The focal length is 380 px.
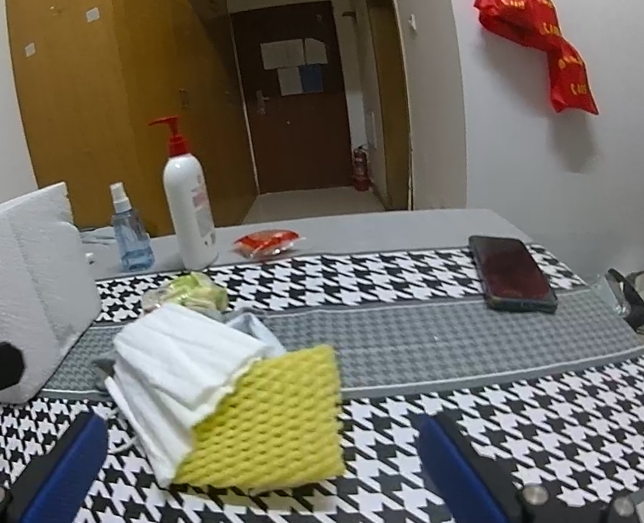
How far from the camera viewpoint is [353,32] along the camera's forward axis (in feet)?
10.926

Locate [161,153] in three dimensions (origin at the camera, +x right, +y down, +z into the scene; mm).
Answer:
(-739, -536, 1607)

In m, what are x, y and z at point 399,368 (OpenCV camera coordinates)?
(0.060, 0.078, 0.267)

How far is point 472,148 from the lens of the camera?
1273 mm

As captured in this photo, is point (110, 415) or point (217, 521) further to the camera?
point (110, 415)

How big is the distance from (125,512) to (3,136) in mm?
1743

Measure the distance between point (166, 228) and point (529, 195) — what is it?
157.9cm

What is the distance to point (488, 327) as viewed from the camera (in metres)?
0.305

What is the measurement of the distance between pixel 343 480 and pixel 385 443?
0.036 metres

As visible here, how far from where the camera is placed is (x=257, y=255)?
0.465 metres

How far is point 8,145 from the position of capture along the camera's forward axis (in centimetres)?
115.7

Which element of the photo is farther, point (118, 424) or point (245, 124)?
point (245, 124)

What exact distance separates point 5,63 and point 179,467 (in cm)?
192.0

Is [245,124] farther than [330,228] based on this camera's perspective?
Yes

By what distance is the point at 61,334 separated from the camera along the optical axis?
297 mm

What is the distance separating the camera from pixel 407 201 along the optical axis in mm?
2938

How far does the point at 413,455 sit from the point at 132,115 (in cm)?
156.9

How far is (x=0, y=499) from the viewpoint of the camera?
4.4cm

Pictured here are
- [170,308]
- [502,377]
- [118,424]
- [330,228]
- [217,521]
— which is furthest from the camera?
[330,228]

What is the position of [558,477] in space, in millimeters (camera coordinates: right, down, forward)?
(147, 118, 160)

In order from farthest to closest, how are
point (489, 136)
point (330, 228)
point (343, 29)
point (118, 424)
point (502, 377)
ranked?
point (343, 29), point (489, 136), point (330, 228), point (502, 377), point (118, 424)

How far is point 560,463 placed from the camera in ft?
0.554

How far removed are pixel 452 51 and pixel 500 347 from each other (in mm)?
1307
